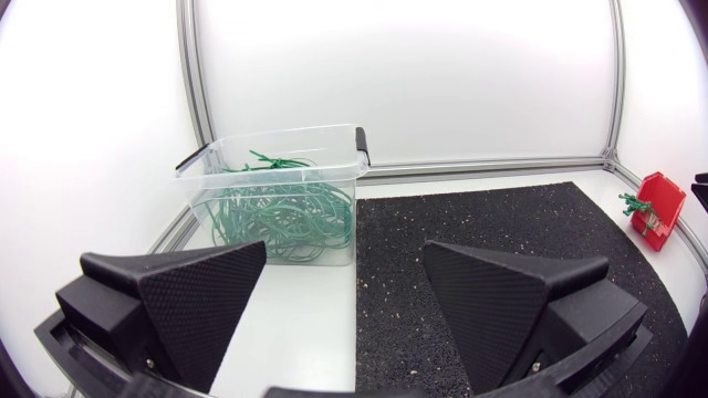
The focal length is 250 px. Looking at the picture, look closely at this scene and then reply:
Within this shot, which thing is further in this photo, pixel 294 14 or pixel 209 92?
pixel 209 92

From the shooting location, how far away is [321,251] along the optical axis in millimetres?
356

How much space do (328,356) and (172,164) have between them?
1.579 feet

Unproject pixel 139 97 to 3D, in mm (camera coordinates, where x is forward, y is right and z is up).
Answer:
(344, -390, 158)

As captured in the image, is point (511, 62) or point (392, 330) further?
point (511, 62)

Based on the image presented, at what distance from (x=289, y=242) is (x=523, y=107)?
660 mm

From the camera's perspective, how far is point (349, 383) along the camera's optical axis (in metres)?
0.202

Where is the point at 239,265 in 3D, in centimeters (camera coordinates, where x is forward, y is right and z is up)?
(8.1, -3.7, -3.1)

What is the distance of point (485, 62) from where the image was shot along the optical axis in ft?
1.609

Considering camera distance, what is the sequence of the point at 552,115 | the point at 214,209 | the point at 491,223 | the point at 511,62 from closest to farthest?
the point at 214,209 < the point at 491,223 < the point at 511,62 < the point at 552,115

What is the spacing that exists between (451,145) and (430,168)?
91 mm

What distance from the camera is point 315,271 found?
0.365m

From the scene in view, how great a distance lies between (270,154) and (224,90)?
0.837 feet

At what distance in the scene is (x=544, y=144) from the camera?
570 mm

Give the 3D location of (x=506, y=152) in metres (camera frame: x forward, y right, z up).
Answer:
(0.590, 0.452, 0.078)

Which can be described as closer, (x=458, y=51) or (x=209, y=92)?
(x=458, y=51)

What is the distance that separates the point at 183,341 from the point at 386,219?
421 mm

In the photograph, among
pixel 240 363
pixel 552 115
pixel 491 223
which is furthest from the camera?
pixel 552 115

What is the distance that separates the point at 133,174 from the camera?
33.8 cm

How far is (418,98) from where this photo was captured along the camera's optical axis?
1.793 feet

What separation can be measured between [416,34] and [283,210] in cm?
46.6

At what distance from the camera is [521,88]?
50.9cm

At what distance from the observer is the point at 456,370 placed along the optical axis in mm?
188
